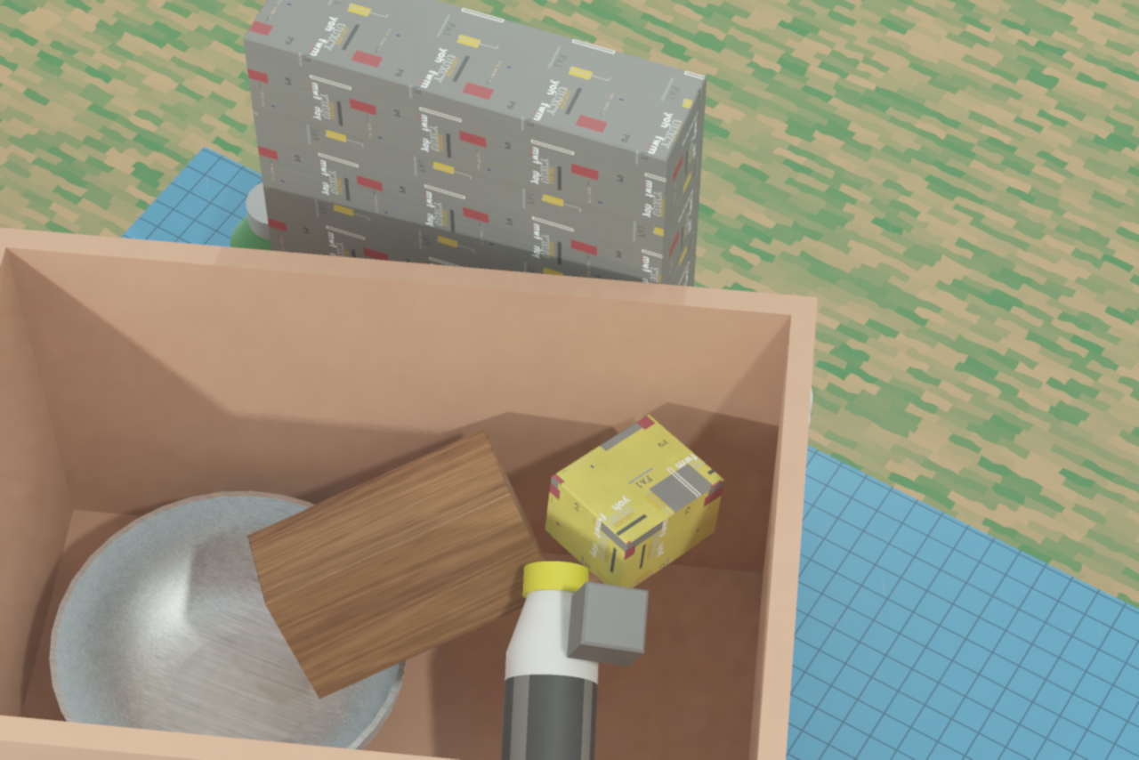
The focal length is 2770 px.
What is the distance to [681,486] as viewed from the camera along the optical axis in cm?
126.6

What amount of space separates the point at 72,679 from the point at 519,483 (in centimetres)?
23.7

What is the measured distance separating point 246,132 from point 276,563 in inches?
45.86

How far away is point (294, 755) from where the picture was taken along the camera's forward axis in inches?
43.70

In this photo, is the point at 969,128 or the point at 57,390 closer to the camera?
the point at 57,390

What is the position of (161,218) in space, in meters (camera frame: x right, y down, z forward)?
(-0.229, -0.091, 1.557)

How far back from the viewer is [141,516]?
137.0 cm

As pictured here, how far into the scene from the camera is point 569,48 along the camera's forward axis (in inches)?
48.07

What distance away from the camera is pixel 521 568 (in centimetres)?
129.2

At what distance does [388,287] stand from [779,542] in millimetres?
221

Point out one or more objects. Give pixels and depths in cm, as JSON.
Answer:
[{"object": "box", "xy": [634, 504], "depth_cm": 125.7}]

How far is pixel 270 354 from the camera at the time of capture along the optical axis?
1.308 meters

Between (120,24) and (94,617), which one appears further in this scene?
(120,24)

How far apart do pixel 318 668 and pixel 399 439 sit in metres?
0.126

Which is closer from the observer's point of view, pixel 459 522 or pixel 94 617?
pixel 459 522

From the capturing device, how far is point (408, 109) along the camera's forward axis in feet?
4.007

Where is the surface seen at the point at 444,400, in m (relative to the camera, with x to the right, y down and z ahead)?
(-0.060, 0.010, 1.323)

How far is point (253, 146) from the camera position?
2.393 m
